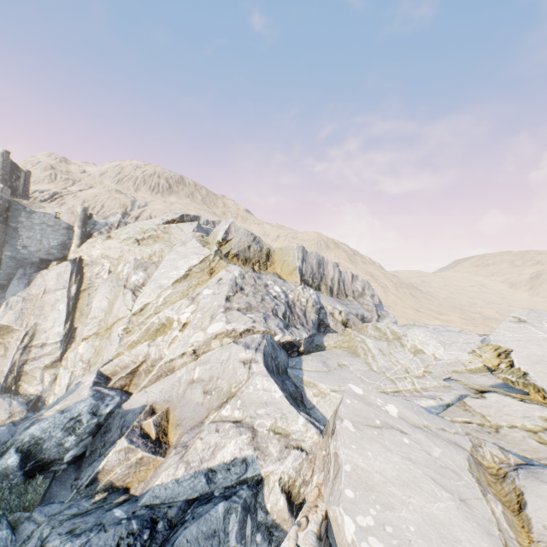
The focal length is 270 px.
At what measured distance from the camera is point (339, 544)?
4.30 metres

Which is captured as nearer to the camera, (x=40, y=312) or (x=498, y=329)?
(x=498, y=329)

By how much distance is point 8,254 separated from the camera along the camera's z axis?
92.5 feet

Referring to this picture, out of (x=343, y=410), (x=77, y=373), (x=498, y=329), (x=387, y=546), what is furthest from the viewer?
(x=77, y=373)

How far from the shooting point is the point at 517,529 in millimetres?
4109

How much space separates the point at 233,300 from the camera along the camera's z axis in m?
13.4

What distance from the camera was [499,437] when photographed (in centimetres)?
673

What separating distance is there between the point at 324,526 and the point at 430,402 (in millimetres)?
5552

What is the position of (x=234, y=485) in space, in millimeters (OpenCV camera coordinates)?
(-830, 4517, 5840)

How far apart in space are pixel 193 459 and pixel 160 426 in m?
2.68

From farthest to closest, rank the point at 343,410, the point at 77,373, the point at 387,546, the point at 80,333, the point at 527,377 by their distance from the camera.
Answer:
the point at 80,333 → the point at 77,373 → the point at 527,377 → the point at 343,410 → the point at 387,546

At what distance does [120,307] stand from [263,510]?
20271 millimetres

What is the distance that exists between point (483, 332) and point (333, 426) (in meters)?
49.9

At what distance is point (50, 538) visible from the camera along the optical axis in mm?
5438

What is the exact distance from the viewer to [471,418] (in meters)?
7.53

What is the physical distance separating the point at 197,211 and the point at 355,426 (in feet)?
265

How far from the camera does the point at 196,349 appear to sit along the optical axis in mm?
10922

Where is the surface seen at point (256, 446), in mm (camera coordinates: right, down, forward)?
(-386, 4005, 6328)

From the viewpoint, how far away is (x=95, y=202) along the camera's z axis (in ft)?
212

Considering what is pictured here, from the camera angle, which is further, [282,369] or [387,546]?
[282,369]

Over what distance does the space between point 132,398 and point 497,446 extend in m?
11.2

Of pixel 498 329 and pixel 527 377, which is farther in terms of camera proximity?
pixel 498 329

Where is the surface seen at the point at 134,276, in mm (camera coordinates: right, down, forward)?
(-11934, 257, 23500)
